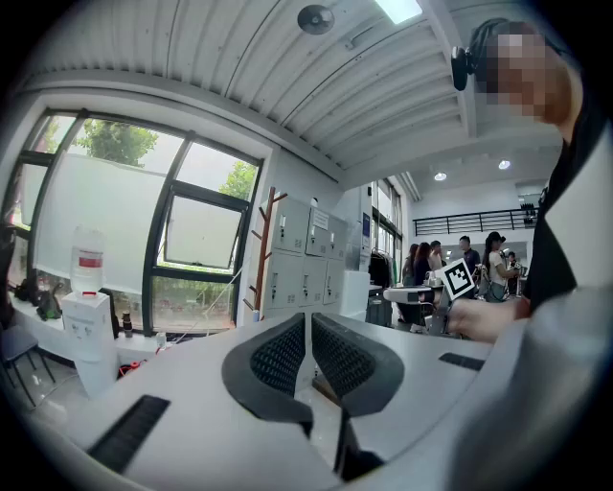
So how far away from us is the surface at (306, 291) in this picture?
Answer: Looks like 1.286 m.
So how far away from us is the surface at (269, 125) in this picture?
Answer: Looks like 1.473 m.
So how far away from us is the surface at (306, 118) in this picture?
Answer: Looks like 1.467 m.
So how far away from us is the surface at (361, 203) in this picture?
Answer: Looks like 2.984 m.
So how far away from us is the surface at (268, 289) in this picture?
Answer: Looks like 1.045 m.
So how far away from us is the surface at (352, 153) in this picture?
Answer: Looks like 2.008 m.
